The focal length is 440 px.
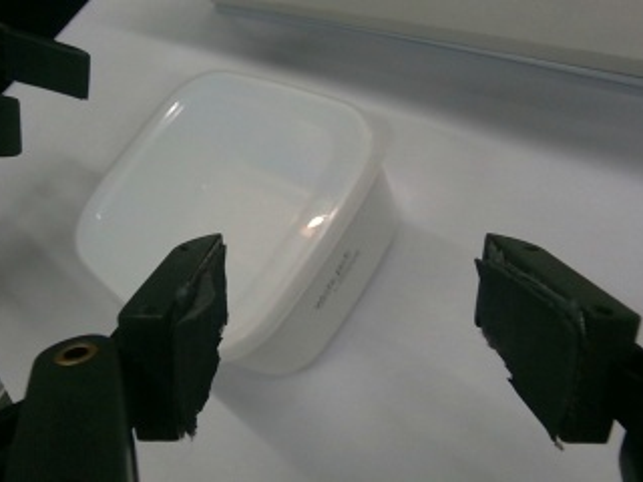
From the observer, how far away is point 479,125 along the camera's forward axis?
217 millimetres

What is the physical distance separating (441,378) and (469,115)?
131 mm

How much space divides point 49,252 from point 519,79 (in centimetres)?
31.4

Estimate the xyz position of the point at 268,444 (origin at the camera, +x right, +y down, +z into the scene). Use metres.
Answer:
(-0.023, 0.088, 0.188)

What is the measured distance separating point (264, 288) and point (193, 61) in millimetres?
258

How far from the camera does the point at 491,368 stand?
169mm

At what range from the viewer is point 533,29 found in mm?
214

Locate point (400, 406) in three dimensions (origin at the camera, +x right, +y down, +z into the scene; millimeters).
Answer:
(32, 66, 175)

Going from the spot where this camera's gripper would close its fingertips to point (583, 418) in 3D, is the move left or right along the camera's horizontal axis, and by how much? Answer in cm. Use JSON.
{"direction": "right", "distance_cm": 3.2}

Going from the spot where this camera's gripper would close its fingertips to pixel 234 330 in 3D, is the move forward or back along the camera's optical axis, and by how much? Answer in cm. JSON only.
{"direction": "forward", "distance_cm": 3.1}

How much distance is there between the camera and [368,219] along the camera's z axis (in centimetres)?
21.0

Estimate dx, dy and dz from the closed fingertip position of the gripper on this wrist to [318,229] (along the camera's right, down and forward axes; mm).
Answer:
(-8, -12, 36)

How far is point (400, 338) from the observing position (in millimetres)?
187

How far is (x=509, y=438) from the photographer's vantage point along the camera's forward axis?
0.156 m

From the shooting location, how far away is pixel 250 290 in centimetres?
14.7

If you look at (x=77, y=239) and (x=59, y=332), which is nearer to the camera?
(x=77, y=239)

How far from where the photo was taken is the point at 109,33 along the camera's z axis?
404 mm

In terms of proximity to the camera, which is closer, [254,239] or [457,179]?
[254,239]

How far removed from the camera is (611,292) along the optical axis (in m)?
0.164

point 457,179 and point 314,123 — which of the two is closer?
point 314,123

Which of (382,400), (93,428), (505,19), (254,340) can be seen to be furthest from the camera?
(505,19)

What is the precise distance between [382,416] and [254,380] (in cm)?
6.3

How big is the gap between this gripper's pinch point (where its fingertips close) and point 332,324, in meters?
0.091

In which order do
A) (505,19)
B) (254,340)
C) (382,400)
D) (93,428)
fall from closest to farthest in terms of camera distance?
1. (93,428)
2. (254,340)
3. (382,400)
4. (505,19)

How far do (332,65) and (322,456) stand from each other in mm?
223

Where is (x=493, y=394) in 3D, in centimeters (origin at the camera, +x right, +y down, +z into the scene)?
(6.5, 5.8, 16.4)
